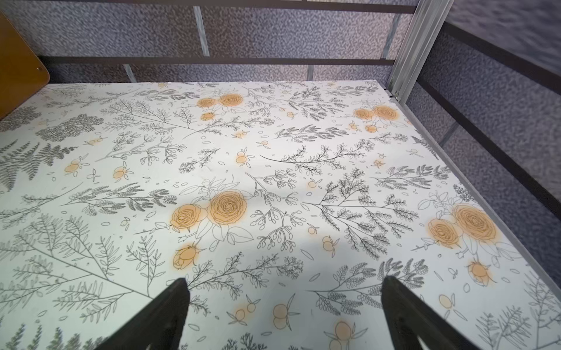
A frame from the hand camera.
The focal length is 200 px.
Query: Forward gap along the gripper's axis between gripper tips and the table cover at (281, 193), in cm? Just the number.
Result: 12.4
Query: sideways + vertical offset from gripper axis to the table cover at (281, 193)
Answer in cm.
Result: left: 0.3 and down: 2.5
